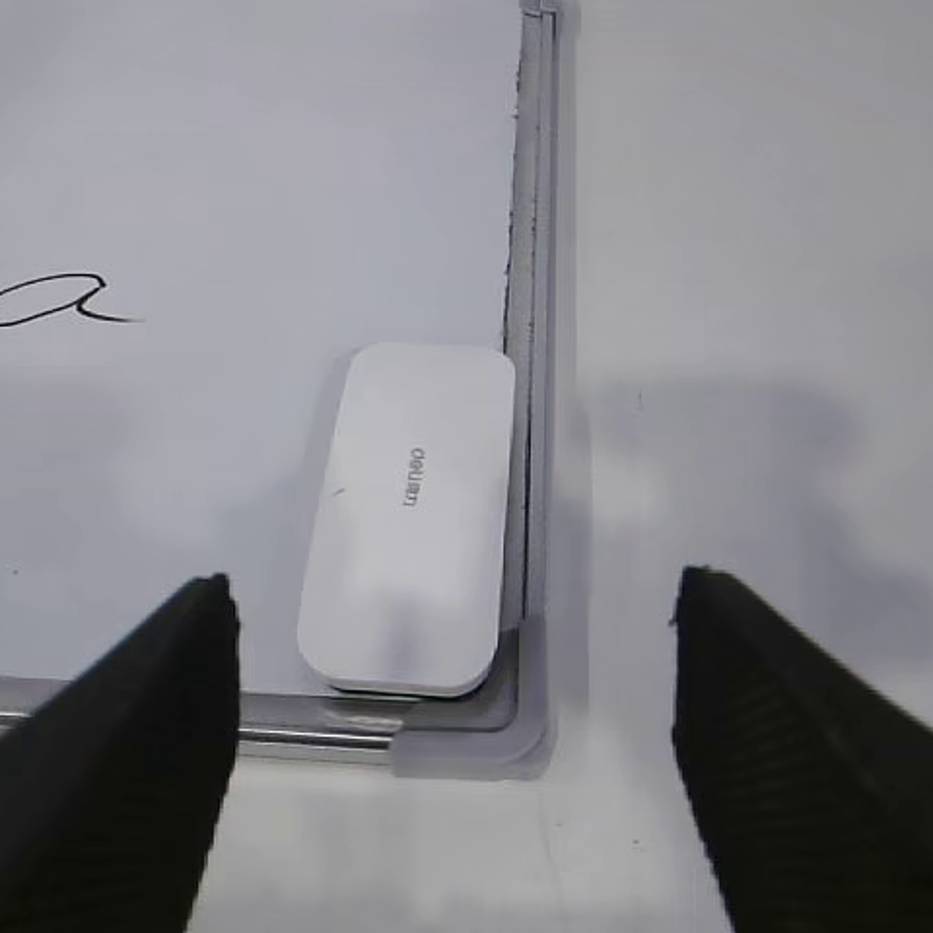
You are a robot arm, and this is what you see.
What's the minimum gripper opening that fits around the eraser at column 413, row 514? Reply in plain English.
Edge to edge, the eraser at column 413, row 514 spans 6.1 cm.
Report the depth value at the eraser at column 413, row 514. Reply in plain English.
The camera sees the eraser at column 413, row 514 at a depth of 31.0 cm.
